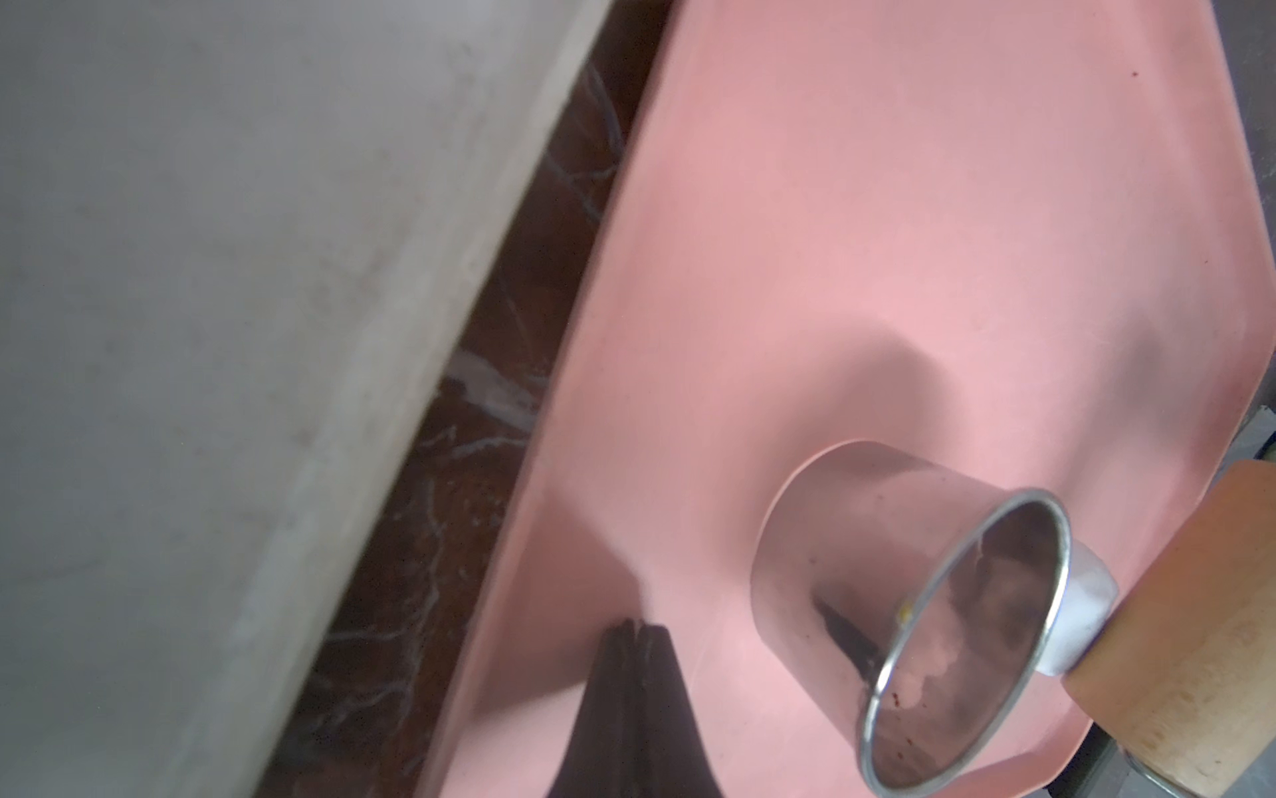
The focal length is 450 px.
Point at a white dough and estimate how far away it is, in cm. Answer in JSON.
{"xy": [1083, 622], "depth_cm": 15.4}
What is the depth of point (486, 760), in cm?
8.9
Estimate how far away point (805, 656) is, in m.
0.095
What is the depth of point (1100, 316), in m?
0.155
